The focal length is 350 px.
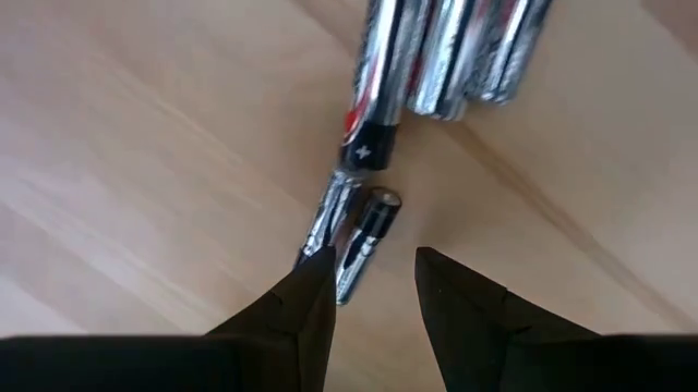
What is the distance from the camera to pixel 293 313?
0.064 meters

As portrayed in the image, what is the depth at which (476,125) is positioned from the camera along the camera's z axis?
94 millimetres

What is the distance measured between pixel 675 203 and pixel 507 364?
0.068 metres

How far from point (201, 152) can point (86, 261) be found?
0.088 m

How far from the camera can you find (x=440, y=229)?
0.108 metres

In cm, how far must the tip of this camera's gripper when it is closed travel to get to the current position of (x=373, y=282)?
1.6

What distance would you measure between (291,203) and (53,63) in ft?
0.301

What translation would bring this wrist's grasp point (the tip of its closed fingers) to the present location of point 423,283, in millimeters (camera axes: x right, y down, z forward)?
(11, 6, -5)

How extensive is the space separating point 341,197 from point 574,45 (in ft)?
0.225

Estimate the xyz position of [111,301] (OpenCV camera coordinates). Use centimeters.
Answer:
(-11.1, 4.7, 16.1)

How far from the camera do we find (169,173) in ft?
0.406

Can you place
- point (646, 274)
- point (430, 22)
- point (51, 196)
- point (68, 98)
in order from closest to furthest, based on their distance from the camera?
point (430, 22)
point (646, 274)
point (68, 98)
point (51, 196)

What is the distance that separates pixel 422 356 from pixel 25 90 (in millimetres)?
172

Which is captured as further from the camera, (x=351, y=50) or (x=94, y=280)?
(x=94, y=280)

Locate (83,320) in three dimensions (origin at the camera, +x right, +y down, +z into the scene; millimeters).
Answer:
(-133, 60, 173)

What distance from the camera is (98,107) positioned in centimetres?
11.9

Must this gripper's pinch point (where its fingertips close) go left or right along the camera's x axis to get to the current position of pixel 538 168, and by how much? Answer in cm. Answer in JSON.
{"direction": "right", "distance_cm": 4.0}

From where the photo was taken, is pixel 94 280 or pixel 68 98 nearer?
pixel 68 98

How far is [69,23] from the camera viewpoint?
0.357 ft

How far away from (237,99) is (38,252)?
0.132m

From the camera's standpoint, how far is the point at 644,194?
91 mm

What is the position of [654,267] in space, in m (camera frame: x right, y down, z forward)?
(0.085, 0.019, 0.098)

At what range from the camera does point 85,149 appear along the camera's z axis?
5.05 inches

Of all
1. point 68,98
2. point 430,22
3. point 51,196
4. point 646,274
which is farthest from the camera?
point 51,196

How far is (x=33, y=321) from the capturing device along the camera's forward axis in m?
0.184

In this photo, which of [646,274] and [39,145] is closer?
[646,274]

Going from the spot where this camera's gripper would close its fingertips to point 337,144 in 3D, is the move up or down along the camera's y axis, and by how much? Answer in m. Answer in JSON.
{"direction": "up", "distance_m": 0.035}
